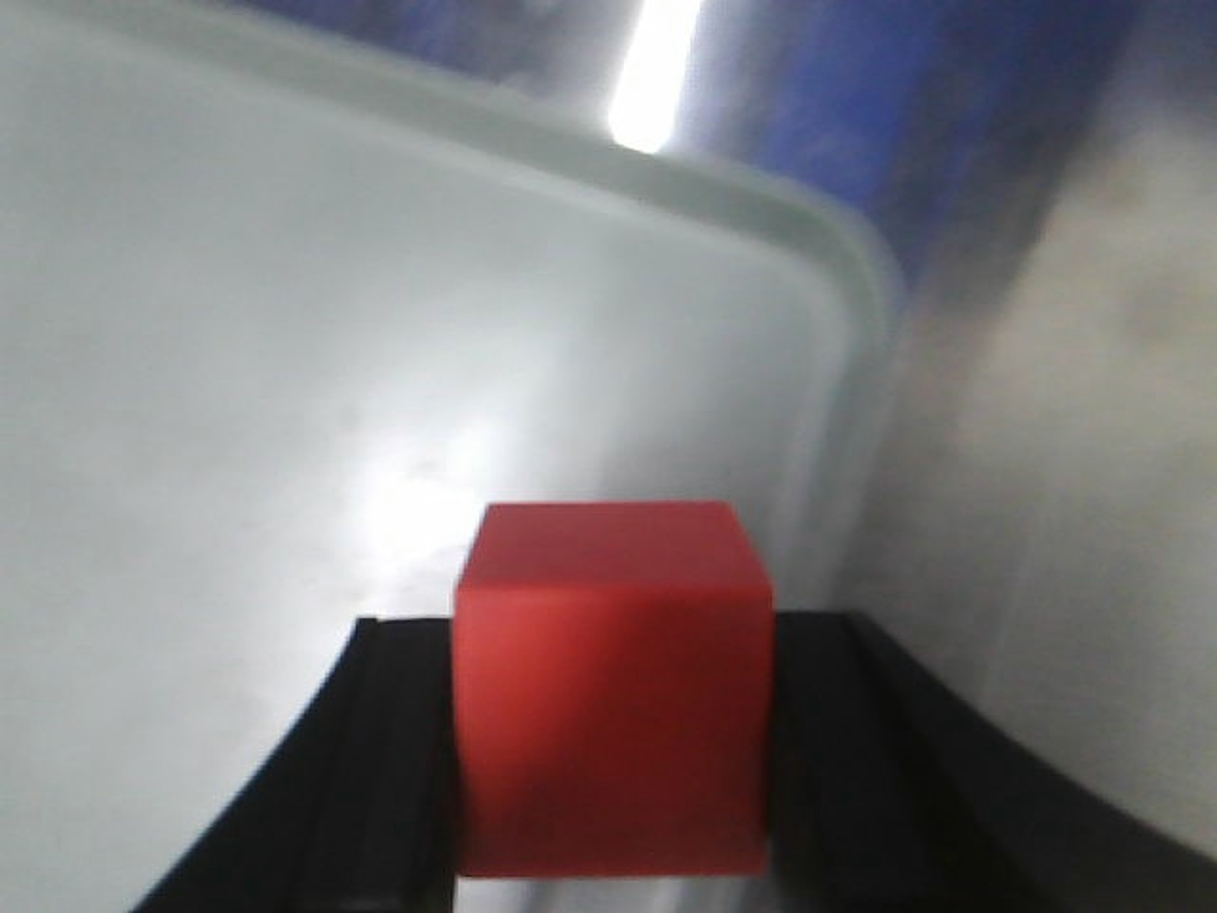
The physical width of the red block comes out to 3 cm.
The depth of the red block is 10 cm.
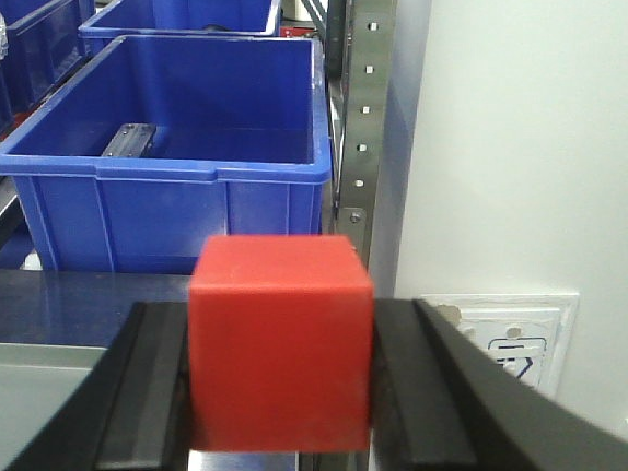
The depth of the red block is 9 cm.
